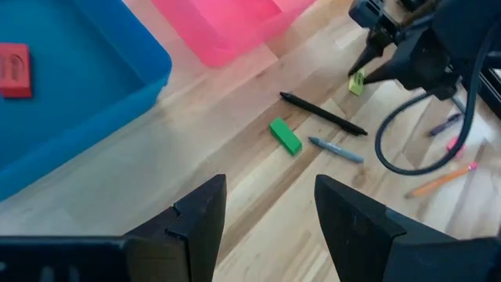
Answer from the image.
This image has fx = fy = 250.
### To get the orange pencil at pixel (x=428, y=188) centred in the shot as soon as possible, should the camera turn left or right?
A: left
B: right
B

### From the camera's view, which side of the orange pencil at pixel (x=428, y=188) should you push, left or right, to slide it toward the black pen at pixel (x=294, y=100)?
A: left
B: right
B

